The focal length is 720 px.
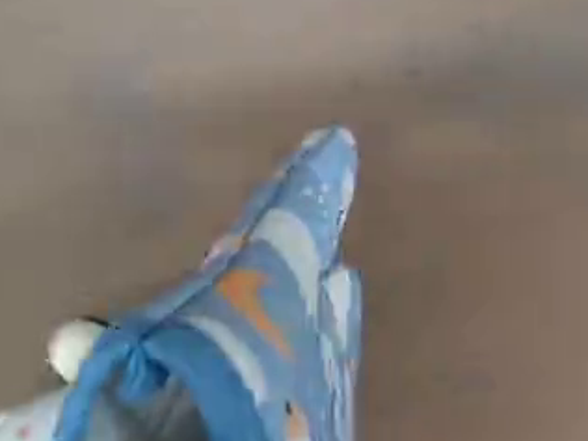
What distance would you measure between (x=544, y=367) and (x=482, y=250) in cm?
9.0

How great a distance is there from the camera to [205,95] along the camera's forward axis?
0.389m

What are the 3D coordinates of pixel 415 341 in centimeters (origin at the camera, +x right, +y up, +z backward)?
(7.4, -7.3, -42.7)

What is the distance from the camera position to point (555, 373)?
434mm

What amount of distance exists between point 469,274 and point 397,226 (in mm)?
53

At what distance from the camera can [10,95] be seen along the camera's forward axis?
1.273 feet

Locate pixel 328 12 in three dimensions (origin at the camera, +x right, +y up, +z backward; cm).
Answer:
(1.9, 10.5, -38.0)

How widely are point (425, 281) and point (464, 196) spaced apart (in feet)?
0.180

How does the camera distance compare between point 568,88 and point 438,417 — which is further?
point 438,417

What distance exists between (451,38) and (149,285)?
21.2 cm

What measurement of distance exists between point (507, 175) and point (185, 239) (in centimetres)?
18.4

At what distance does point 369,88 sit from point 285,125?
4.9 centimetres

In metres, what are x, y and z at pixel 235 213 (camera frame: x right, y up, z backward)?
(-0.031, 0.003, -0.405)

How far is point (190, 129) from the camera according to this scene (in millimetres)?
394

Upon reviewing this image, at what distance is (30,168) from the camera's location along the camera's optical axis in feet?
1.302

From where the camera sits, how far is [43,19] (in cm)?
37.9

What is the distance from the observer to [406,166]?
0.400m

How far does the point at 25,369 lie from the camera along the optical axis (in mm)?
425

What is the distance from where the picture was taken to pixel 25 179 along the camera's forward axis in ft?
1.307

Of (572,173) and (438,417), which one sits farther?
(438,417)
